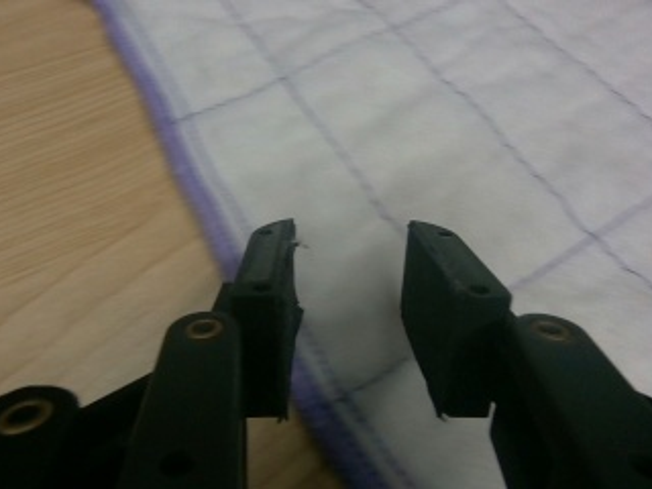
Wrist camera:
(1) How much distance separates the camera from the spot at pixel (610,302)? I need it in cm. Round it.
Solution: Roughly 12 cm from the viewpoint.
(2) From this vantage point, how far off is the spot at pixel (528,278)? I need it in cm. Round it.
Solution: 12 cm, roughly.
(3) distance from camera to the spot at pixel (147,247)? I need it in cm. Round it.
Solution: The camera is 12 cm from the spot at pixel (147,247).
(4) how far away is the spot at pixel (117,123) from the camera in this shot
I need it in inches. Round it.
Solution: That's 6 in.
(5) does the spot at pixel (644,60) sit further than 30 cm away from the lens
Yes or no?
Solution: No
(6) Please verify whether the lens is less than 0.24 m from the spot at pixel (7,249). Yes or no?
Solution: Yes
